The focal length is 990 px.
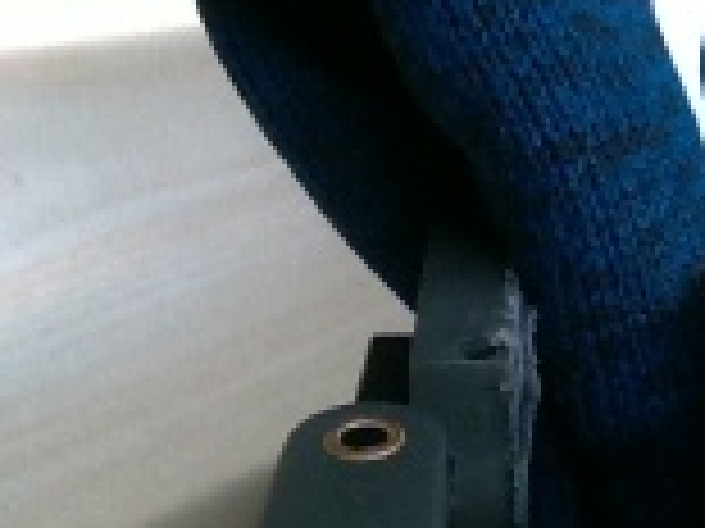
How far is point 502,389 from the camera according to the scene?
0.08 metres

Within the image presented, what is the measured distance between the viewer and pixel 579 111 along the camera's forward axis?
83 millimetres

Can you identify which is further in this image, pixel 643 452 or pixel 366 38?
pixel 366 38

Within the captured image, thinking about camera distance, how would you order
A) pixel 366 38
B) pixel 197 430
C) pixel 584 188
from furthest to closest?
pixel 197 430
pixel 366 38
pixel 584 188

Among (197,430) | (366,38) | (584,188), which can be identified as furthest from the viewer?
(197,430)

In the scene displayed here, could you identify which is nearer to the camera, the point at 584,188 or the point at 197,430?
the point at 584,188

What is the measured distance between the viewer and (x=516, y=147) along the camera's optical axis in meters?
0.08

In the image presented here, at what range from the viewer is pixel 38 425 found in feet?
0.62

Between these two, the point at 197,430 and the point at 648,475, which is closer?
the point at 648,475

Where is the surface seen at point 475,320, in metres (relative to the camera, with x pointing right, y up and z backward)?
(0.010, -0.005, -0.081)

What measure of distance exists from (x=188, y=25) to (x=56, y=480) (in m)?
0.11

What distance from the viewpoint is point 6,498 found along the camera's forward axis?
0.591 ft

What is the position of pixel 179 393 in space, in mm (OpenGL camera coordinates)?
(-32, -25, -202)

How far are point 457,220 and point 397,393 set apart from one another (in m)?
0.02

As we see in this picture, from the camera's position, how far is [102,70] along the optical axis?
0.746 feet

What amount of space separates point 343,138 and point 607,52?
33 mm

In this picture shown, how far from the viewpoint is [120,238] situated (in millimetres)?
211

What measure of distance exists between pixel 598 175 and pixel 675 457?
27 millimetres

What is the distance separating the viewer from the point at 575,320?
3.36 inches

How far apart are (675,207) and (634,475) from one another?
25 millimetres

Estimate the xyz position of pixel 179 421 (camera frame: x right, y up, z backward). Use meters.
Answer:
(-0.032, -0.030, -0.200)

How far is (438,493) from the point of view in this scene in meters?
0.07

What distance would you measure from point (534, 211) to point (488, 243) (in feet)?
0.04
